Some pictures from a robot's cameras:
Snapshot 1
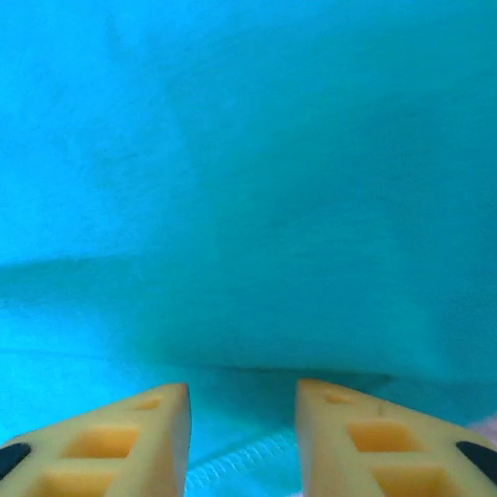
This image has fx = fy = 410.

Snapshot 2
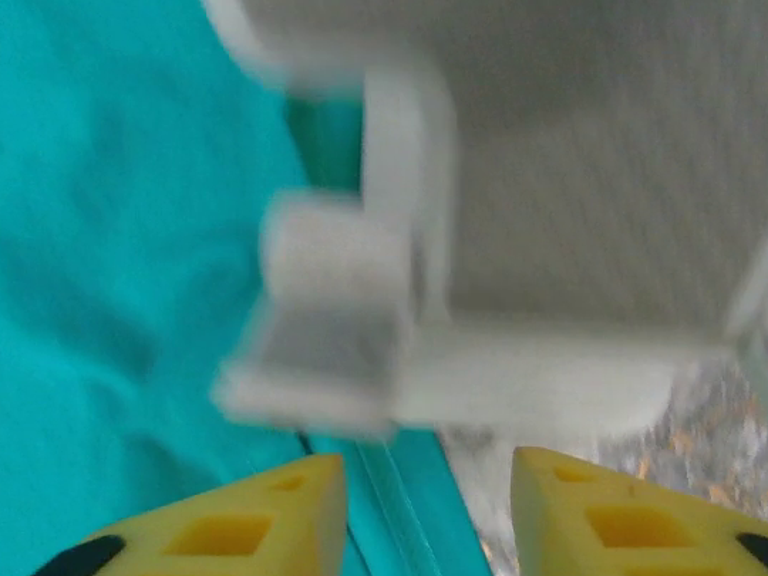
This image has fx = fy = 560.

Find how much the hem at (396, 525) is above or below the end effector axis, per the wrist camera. down: 0.033 m
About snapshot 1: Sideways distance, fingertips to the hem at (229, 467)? left: 0.004 m
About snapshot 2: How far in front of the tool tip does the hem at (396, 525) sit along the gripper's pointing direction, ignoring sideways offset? 0.018 m
